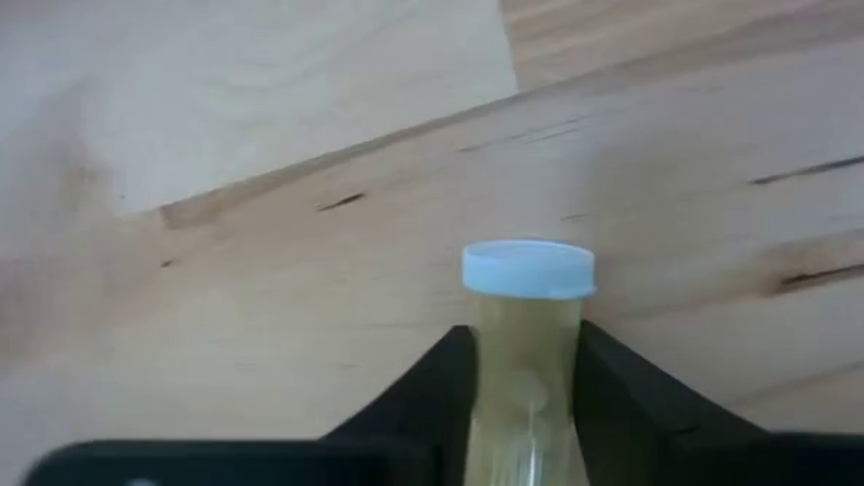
For the yellowish bottle at (526, 375), give the up-or-down offset from the gripper's boresight in the wrist image. In m, please. I'd say 0.002 meters down.
